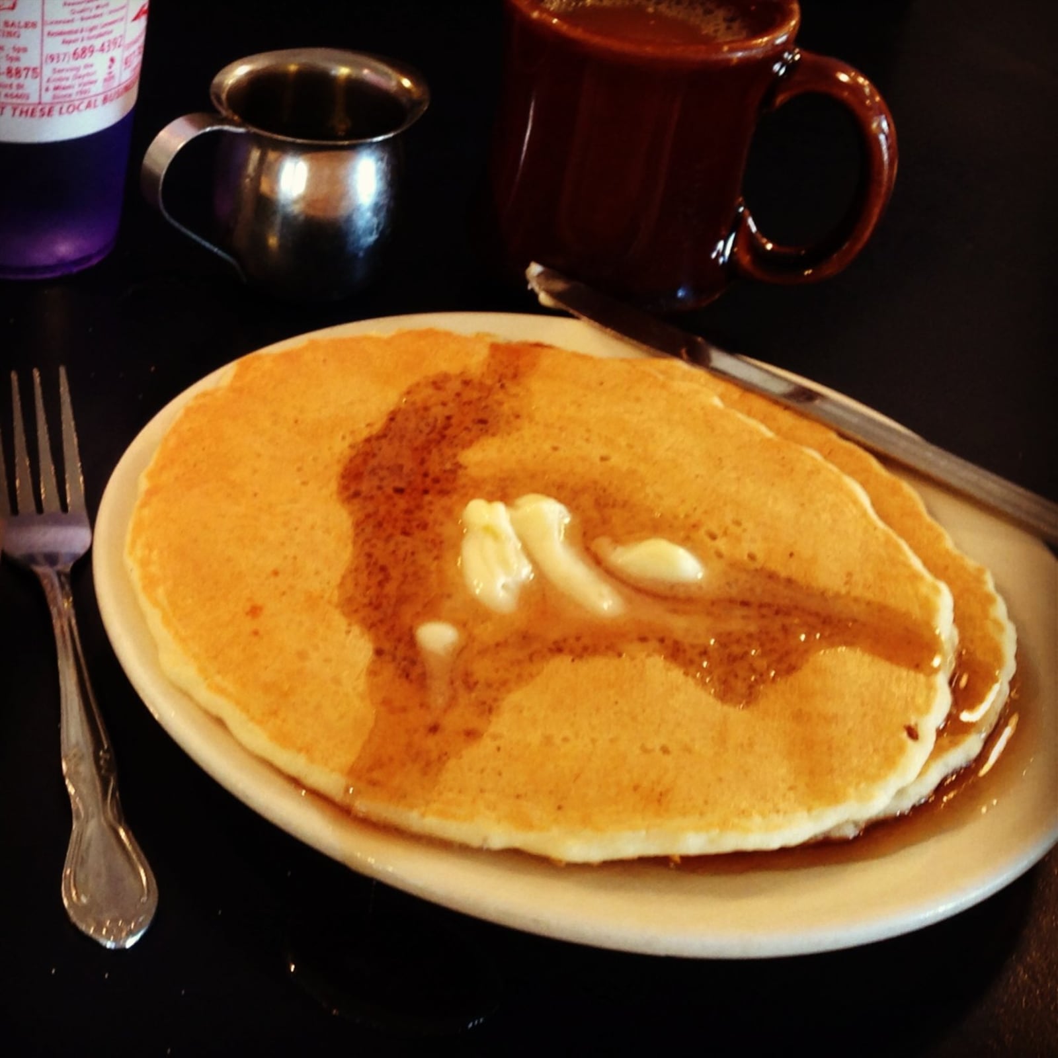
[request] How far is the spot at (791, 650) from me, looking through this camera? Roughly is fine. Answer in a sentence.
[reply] The camera is separated from the spot at (791, 650) by 15in.
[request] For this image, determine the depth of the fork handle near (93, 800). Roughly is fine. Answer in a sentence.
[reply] In camera coordinates, the fork handle near (93, 800) has a depth of 14in.
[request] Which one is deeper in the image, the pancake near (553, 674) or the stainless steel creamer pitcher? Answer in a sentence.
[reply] Given the stainless steel creamer pitcher and the pancake near (553, 674), the farther one from the lens is the stainless steel creamer pitcher.
